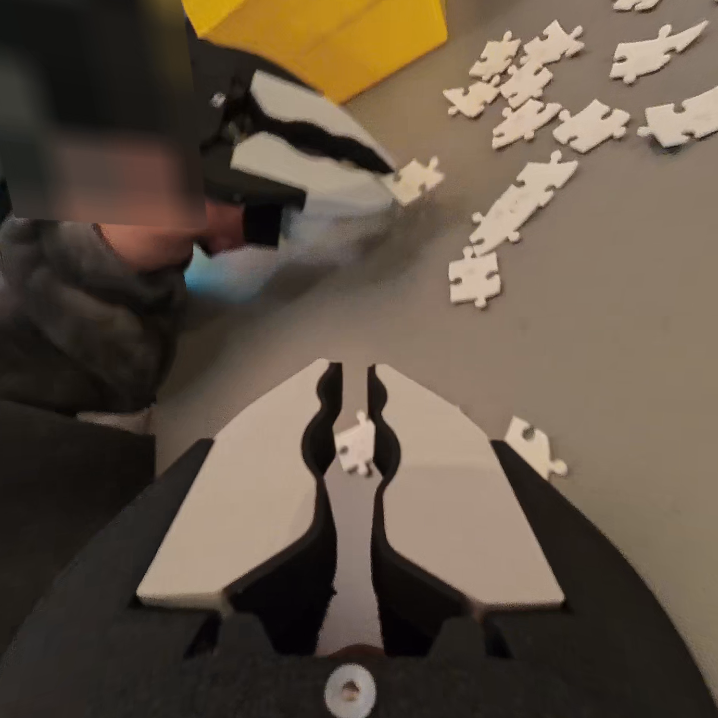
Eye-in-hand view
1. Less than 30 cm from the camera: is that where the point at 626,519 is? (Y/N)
Y.
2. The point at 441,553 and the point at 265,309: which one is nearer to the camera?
point at 441,553
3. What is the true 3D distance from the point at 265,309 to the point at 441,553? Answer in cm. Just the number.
28.6
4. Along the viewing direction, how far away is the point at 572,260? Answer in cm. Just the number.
21.8
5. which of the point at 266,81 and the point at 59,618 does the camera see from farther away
point at 266,81
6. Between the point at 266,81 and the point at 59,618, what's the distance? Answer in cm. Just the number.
27.2
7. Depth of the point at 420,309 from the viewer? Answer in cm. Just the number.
25.3
